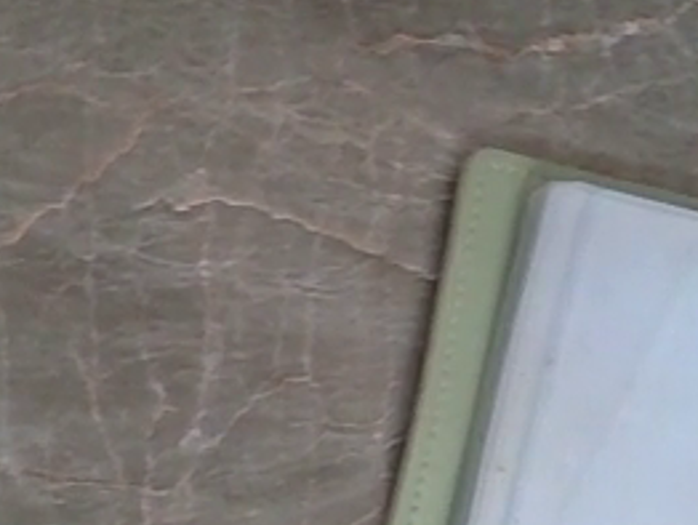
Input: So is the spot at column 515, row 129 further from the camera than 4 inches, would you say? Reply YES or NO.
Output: YES
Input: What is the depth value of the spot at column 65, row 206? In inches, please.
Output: About 7.3 inches from the camera.
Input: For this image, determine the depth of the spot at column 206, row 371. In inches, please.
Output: Approximately 7.5 inches.
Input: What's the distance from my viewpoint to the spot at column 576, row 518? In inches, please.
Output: Looks like 8.0 inches.
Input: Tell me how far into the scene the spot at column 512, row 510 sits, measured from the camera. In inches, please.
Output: The camera is 7.9 inches from the spot at column 512, row 510.
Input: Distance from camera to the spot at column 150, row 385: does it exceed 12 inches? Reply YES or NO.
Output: NO
